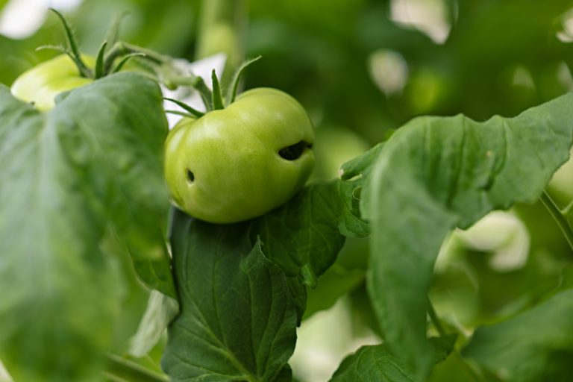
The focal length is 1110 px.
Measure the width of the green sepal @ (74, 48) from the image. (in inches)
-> 0.2 inches.
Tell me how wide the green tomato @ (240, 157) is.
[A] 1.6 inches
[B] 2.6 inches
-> B
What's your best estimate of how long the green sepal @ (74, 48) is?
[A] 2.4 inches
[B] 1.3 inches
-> B
